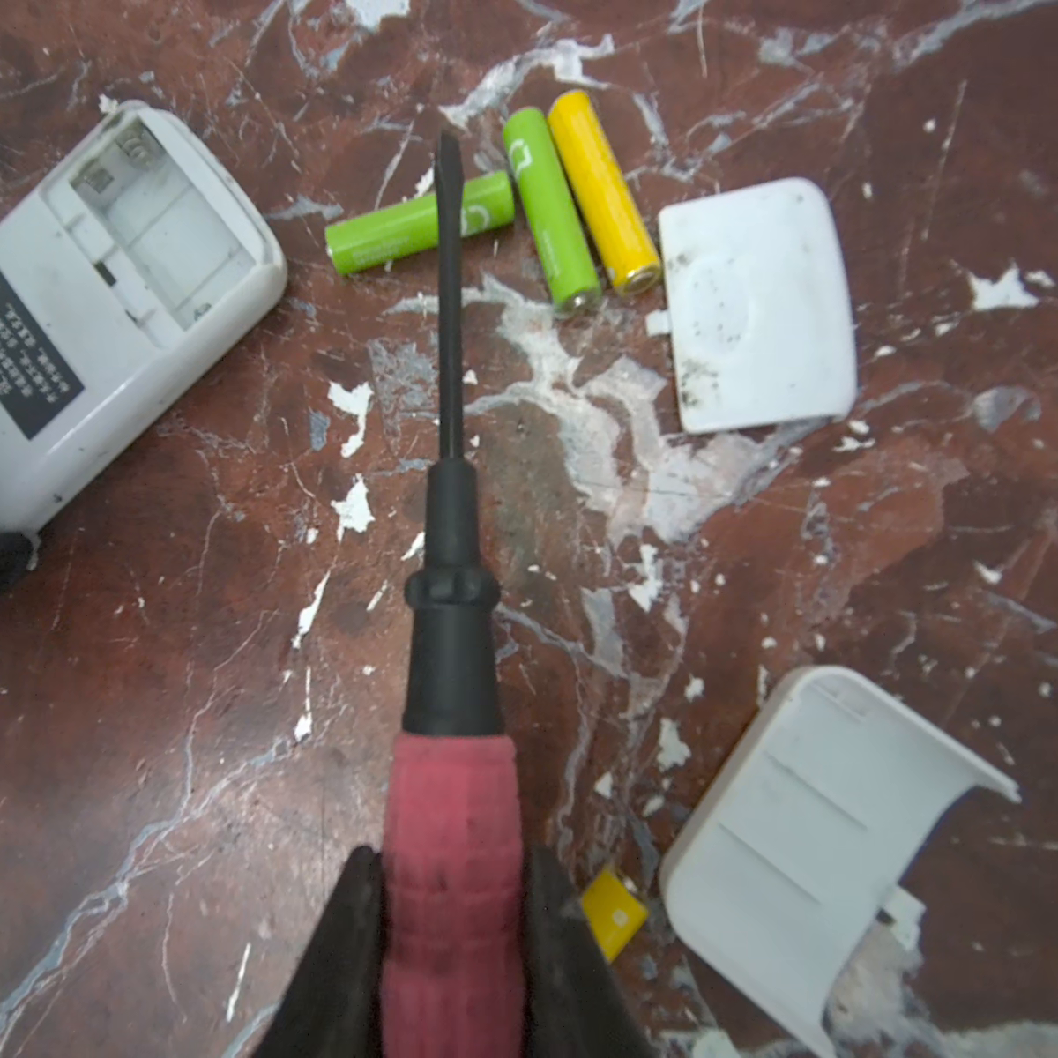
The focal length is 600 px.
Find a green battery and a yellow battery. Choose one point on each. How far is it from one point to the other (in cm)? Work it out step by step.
Green battery: pixel (568, 266), depth ≈ 12.9 cm
Yellow battery: pixel (627, 251), depth ≈ 12.7 cm
Offset in the image plane ≈ 1.2 cm
Depth offset = 12.9 - 12.7 = 0.2 cm
Total distance = √(offset in the image plane² + depth offset²) = √(1.2² + 0.2²) = 1.2 cm
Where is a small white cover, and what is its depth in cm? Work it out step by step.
Pixel: (832, 791)
Opposite edges: (728, 979), (918, 715)
Span in pixels = √((918 - 728)² + (979 - 715)²) = 325 px
True span ≈ 5.6 cm
Distance from the camera = focal length × true span / span in pixels = 600 × 5.6 / 325 = 10.3 cm
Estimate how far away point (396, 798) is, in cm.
8.8
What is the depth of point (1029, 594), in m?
0.116
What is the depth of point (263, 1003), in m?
0.128
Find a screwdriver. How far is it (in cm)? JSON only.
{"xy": [450, 817], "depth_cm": 8.3}
